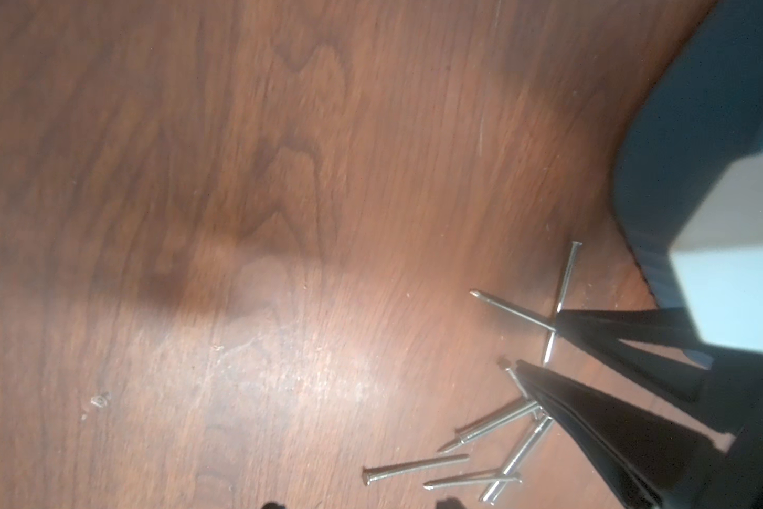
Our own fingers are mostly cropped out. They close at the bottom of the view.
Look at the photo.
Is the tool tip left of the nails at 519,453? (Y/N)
Y
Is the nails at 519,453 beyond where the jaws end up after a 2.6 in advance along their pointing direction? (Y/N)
Y
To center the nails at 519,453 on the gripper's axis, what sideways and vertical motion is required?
right 4.2 in; down 4.3 in
